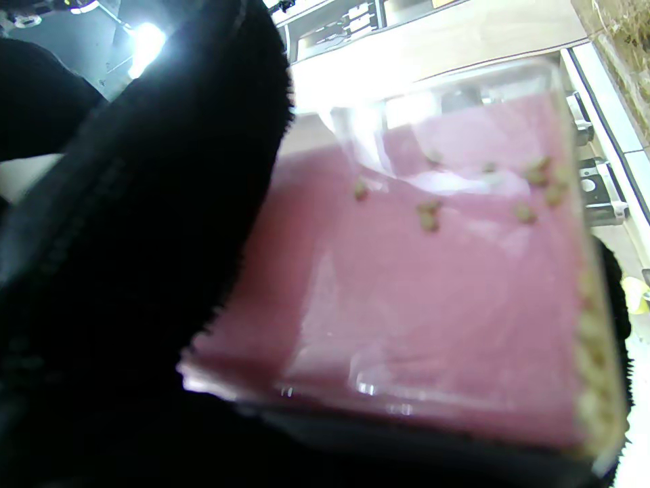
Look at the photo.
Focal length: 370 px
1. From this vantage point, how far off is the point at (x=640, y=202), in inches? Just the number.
19.0
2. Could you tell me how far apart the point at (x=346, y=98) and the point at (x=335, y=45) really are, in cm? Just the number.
20.8
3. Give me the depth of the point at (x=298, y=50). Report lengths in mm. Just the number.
912
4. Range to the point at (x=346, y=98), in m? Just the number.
0.739
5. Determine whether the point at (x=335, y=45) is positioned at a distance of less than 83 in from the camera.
yes
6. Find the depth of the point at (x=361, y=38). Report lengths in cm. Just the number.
84.6
